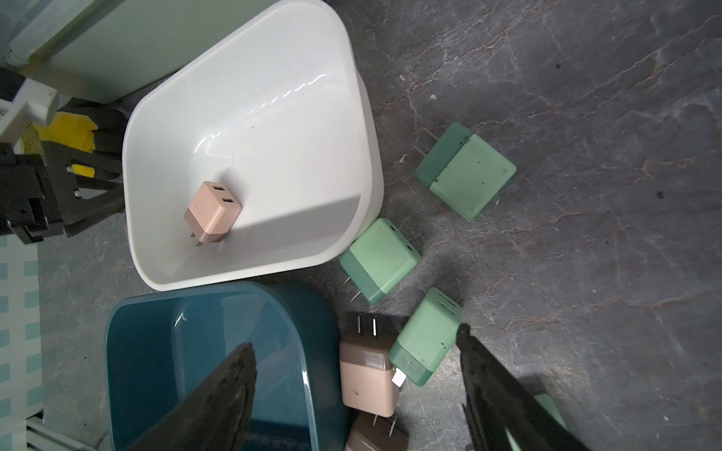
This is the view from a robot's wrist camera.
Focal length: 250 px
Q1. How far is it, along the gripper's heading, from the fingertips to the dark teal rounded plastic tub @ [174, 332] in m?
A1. 0.153 m.

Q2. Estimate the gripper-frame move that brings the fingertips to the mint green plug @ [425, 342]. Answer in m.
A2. Right 0.040 m, down 0.040 m, forward 0.042 m.

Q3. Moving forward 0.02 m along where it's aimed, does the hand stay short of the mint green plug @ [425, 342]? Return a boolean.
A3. True

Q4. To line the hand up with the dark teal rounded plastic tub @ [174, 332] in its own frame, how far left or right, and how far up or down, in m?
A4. Left 0.222 m, down 0.163 m.

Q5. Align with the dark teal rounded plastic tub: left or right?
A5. Left.

